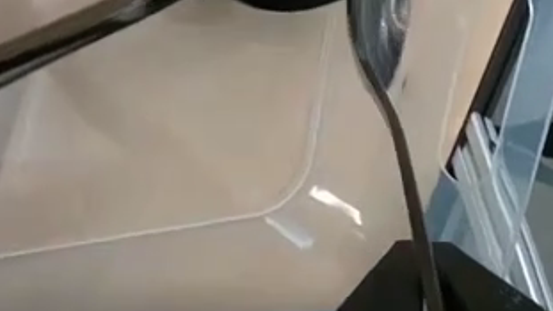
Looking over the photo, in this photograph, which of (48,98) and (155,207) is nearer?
(48,98)

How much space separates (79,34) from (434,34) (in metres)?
0.146

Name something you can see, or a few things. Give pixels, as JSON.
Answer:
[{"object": "black spoon", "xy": [377, 13]}]

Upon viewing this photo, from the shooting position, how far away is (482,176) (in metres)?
0.253

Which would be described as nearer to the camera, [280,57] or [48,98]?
[48,98]

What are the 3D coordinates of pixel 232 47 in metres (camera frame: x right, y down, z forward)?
(-0.013, -0.034, 0.185)

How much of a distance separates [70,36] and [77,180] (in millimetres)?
43

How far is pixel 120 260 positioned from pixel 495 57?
0.614 feet

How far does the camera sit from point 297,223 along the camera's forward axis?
229mm

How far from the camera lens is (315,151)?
0.221 m

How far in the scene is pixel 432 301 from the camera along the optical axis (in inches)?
3.49

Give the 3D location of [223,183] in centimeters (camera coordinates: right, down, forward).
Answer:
(-1.7, 1.0, 20.0)

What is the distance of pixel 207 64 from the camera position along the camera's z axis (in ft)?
0.597

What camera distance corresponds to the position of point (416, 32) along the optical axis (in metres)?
0.231

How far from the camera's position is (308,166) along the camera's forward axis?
221 millimetres

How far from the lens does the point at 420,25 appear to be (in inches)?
9.06

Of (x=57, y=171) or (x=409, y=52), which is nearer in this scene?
(x=57, y=171)

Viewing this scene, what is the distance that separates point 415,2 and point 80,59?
128mm
